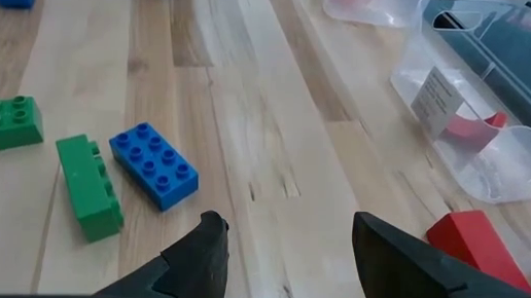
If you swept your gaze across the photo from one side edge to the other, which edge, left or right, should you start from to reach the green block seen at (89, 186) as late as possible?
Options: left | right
right
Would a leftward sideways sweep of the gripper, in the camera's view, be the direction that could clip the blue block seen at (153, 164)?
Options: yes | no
yes
